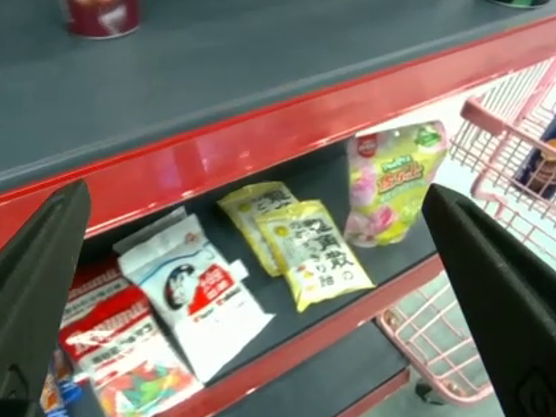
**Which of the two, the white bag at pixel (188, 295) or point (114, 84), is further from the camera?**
the white bag at pixel (188, 295)

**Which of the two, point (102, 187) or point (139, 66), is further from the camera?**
point (139, 66)

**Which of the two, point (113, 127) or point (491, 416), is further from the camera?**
point (491, 416)

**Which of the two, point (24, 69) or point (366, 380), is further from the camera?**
point (366, 380)

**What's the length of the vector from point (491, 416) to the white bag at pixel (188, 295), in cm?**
89.8 centimeters

